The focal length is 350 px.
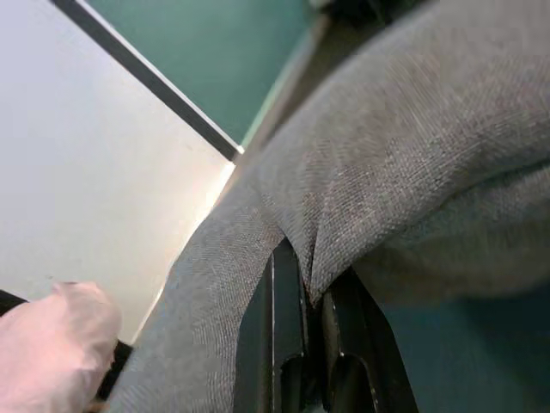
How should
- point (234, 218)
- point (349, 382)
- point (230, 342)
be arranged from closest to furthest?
point (349, 382), point (230, 342), point (234, 218)

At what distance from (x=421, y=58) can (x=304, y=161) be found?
4.0cm

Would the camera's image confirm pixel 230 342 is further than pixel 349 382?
Yes

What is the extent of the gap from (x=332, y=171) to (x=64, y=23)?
1283 millimetres

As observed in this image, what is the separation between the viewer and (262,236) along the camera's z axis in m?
0.108

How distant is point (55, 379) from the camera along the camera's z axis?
19.32 inches

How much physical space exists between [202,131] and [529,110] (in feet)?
4.323

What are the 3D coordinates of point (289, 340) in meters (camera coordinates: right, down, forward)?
(0.002, 0.027, 0.068)

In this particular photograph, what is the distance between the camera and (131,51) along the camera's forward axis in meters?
1.183

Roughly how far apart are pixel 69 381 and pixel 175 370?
0.524 metres

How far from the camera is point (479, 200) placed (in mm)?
82

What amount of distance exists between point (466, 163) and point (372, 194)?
0.019 m

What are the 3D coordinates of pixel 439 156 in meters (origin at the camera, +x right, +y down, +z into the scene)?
(0.033, -0.009, 0.071)

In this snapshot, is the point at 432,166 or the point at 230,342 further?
the point at 230,342

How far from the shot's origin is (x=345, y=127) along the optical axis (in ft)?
0.300

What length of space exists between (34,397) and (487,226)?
23.03 inches

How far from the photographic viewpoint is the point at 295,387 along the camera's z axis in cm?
6.4

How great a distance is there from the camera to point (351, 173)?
0.081 metres

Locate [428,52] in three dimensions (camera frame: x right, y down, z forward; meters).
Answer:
(0.039, -0.038, 0.091)

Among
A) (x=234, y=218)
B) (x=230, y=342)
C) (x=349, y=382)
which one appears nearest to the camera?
(x=349, y=382)

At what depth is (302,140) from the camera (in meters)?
0.106

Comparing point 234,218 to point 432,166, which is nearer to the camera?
point 432,166

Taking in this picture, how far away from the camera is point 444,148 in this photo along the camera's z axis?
7.1 cm
